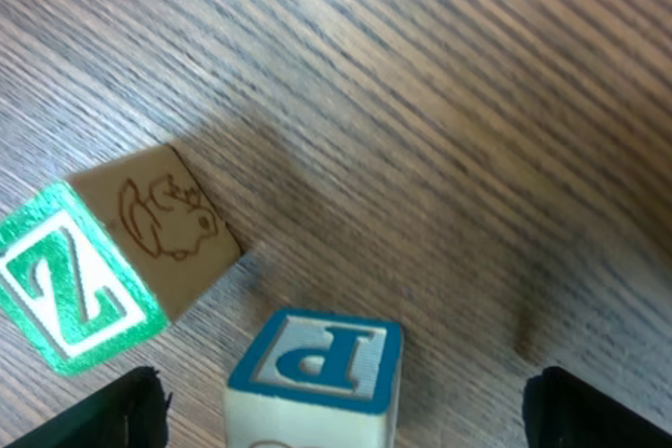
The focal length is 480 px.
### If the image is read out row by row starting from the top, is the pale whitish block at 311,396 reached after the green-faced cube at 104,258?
yes

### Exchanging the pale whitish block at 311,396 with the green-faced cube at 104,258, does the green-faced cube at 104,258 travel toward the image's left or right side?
right

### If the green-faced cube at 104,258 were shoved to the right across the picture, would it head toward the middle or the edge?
the middle

